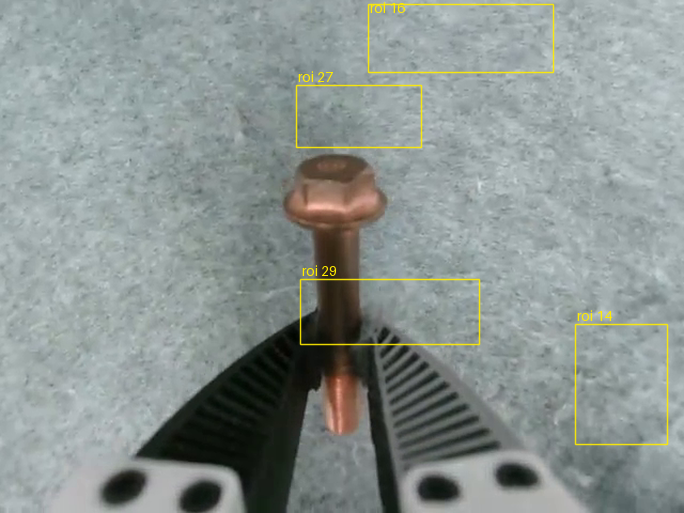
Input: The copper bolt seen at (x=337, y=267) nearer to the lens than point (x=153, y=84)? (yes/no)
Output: yes
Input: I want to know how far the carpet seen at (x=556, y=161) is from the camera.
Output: about 254 mm
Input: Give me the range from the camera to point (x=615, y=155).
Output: about 253 mm
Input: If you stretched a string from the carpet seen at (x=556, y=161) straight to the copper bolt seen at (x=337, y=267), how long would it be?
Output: about 189 mm
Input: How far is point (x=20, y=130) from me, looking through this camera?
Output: about 279 mm
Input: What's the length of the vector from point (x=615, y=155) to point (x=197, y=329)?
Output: about 230 mm
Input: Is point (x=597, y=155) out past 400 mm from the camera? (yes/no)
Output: no
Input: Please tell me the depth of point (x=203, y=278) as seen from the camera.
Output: about 239 mm
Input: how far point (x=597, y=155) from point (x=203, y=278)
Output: about 213 mm
